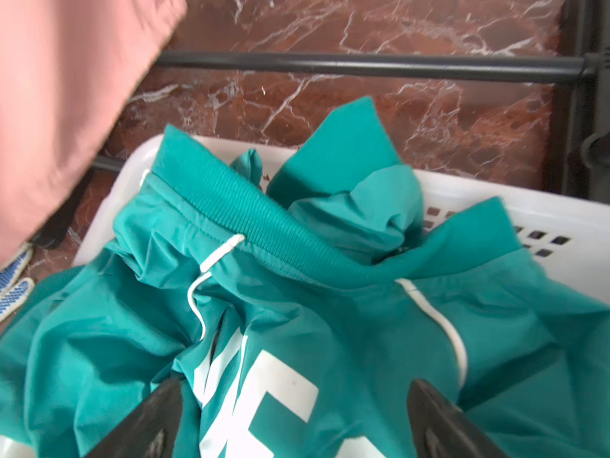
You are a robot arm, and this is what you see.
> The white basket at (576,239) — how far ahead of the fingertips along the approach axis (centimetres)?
6.1
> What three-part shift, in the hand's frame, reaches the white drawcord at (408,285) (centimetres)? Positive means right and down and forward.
(+6.0, -0.4, +5.4)
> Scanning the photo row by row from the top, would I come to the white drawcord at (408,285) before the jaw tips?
yes
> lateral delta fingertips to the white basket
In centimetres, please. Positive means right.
+14.5
